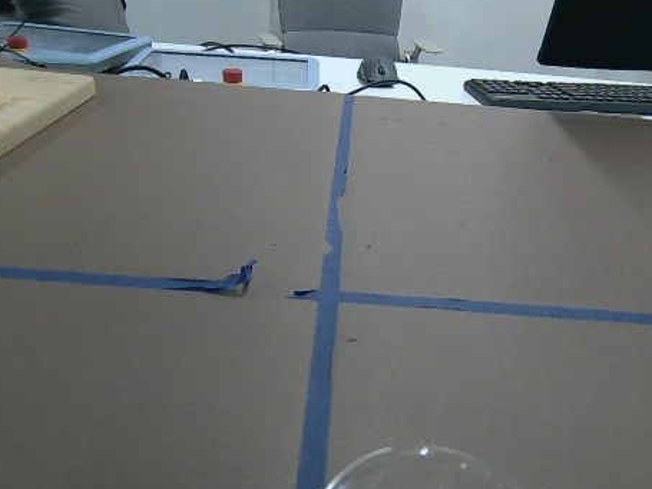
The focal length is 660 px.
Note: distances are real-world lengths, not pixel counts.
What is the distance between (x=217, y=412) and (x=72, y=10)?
1.39m

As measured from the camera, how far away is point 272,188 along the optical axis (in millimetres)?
458

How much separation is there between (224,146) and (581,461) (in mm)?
367

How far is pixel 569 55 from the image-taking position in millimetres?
732

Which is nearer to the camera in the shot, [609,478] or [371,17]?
[609,478]

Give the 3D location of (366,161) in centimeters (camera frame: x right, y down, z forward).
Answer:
(3.1, -6.5, 51.7)

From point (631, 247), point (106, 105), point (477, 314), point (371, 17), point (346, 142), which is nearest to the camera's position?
point (477, 314)

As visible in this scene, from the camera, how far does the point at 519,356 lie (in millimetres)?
300

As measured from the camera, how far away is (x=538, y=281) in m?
0.36

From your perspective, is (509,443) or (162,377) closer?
(509,443)

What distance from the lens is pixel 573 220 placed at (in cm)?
44.4

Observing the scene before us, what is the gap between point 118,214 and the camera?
405 mm

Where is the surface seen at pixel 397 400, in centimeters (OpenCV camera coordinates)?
(2.9, 6.4, 26.7)

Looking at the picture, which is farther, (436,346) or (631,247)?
(631,247)

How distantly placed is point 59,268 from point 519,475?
244 mm

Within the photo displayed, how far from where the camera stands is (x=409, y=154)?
1.776 feet

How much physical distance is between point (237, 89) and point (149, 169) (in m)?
0.24

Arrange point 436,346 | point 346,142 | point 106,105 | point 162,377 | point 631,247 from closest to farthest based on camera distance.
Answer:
1. point 162,377
2. point 436,346
3. point 631,247
4. point 346,142
5. point 106,105

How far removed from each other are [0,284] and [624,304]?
0.32 m

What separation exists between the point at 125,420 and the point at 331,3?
7.262 ft

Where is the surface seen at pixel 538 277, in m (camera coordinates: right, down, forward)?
(0.120, 0.019, 0.368)

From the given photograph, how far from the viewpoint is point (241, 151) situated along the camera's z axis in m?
0.52

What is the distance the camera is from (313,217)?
41.9 centimetres
